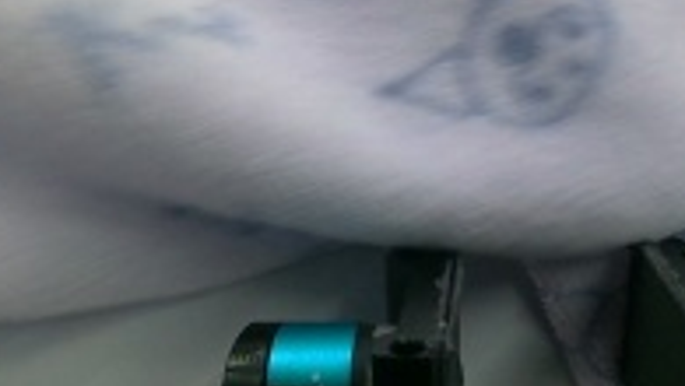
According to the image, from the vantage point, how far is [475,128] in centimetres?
9.5

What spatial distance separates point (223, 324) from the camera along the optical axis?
9.2 centimetres

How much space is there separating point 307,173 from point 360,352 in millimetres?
22

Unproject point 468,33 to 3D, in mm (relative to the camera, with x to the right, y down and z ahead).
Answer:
(16, -20, 95)

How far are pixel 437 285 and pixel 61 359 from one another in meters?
0.042

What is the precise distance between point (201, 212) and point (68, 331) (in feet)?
0.066

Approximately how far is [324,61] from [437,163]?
1.8 centimetres

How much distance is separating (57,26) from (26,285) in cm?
2.9

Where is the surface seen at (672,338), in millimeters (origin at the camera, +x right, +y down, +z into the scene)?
(37, 16, 80)

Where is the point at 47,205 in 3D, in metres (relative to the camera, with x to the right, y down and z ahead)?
(-0.034, 0.002, 0.096)

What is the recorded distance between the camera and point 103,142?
0.300 ft

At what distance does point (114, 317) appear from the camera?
0.302 feet

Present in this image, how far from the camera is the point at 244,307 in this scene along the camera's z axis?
9.3cm

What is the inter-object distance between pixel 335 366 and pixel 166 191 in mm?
29

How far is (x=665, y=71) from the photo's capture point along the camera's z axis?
0.310 feet

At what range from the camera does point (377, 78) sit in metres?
0.095

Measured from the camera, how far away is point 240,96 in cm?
9.1

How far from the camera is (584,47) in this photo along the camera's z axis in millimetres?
94
